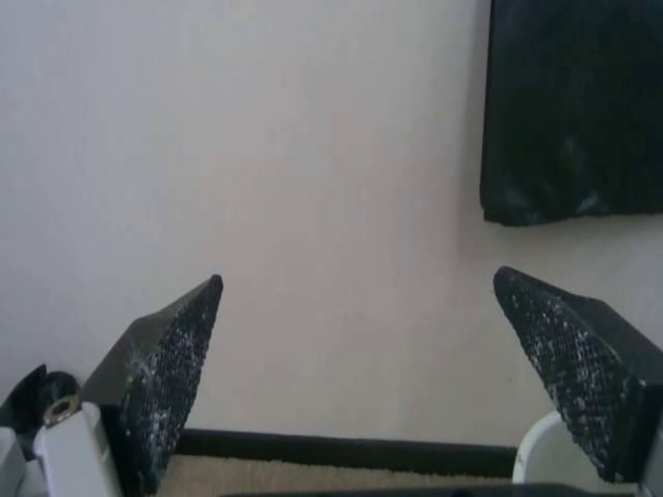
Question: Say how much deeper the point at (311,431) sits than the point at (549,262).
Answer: The point at (311,431) sits 190 mm further back.

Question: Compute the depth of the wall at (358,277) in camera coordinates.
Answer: I'd say 556 mm.

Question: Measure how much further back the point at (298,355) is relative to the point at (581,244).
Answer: Just about 142 mm.

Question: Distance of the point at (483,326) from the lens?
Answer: That's 560 mm.

